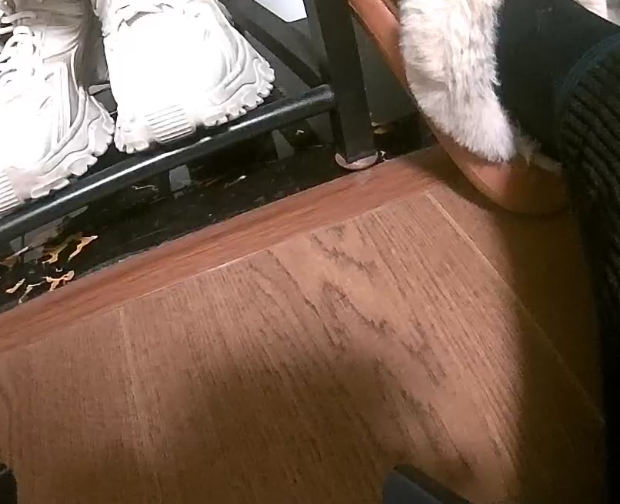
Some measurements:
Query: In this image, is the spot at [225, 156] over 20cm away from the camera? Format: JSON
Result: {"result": true}
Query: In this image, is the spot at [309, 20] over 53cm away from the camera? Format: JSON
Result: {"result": false}
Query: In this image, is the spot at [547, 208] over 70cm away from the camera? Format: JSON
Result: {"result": false}
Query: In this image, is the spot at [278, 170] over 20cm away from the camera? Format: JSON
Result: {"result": true}
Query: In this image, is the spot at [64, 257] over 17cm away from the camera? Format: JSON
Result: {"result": true}
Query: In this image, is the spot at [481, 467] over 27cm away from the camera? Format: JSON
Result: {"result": false}
